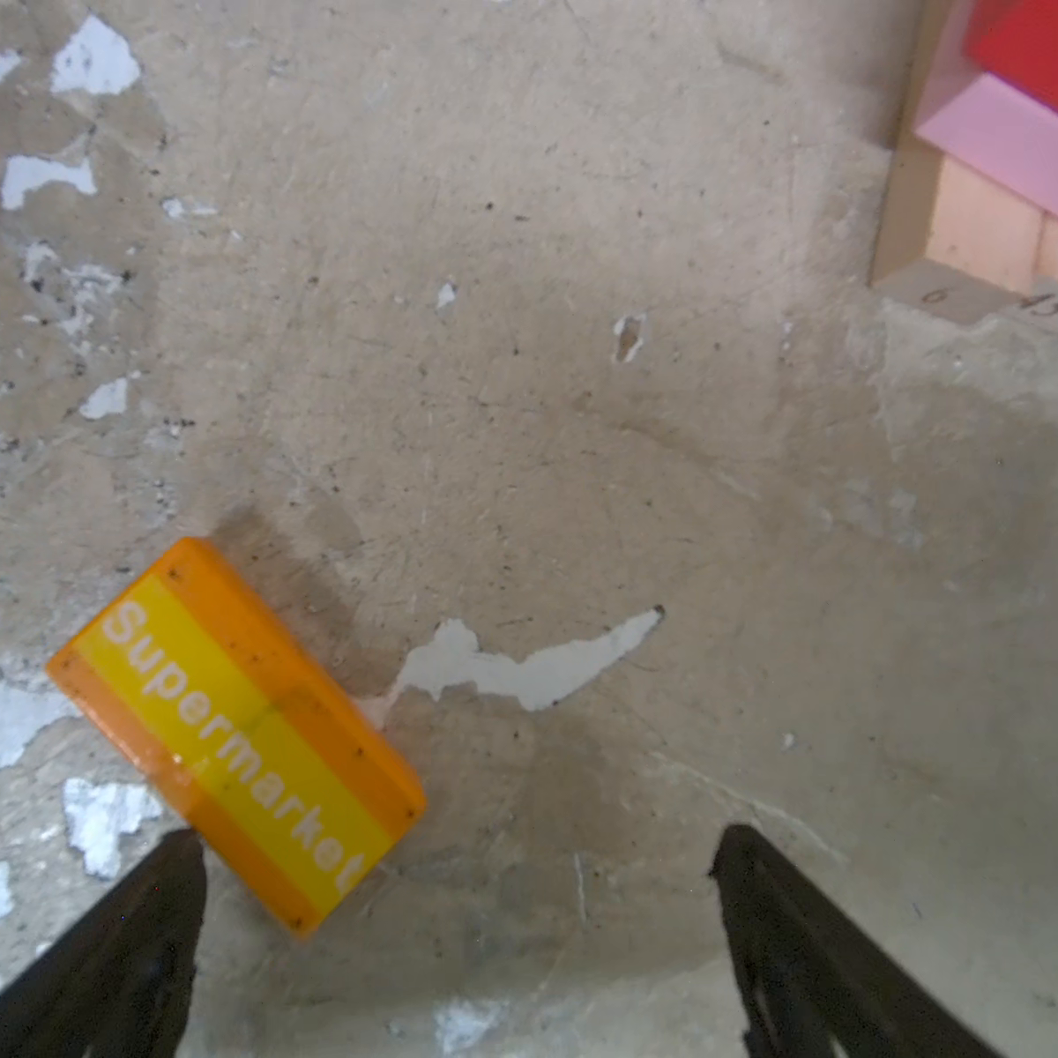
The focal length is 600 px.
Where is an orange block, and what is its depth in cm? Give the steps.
Pixel: (236, 733)
Edges: (118, 598), (373, 870)
Apparent size = √((373 − 118)² + (870 − 598)²) = 373 px
Actual size ≈ 5.7 cm
Depth = focal length × actual size / apparent size = 600 × 5.7 / 373 = 9.2 cm
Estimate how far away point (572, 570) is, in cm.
11.9
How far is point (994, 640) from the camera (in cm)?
13.1
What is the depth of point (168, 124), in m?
0.111
